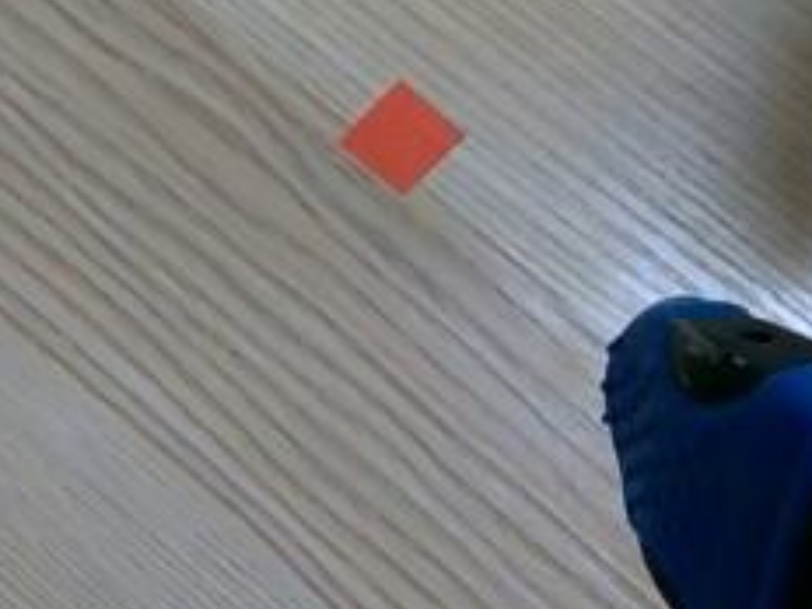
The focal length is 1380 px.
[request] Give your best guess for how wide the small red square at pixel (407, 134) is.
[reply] 2 centimeters
